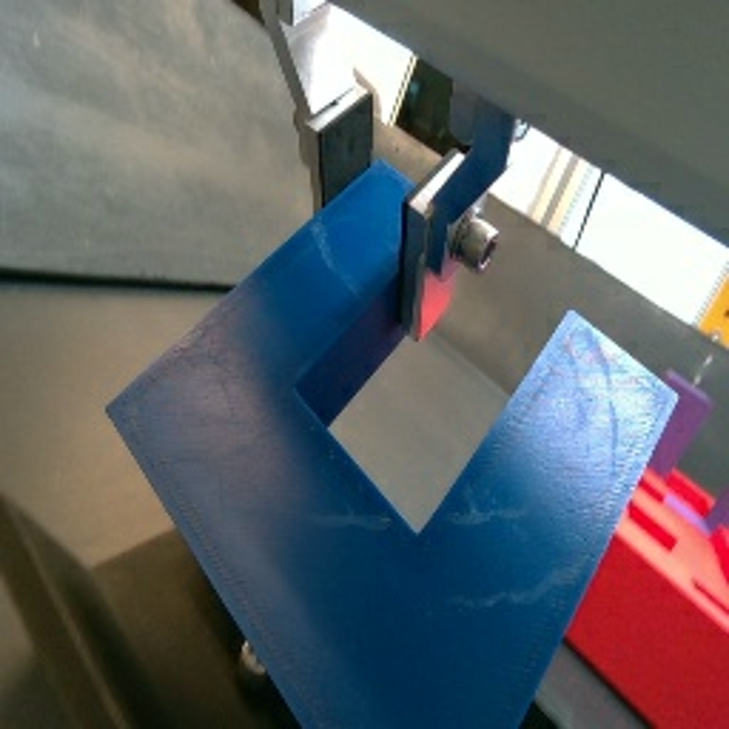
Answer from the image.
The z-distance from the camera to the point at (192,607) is 13.6 centimetres.
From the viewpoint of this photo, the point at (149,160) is 29.5 centimetres away.
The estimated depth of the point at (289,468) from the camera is 10.1 centimetres.
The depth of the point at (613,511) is 9.5 centimetres.
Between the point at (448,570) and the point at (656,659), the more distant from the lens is the point at (656,659).
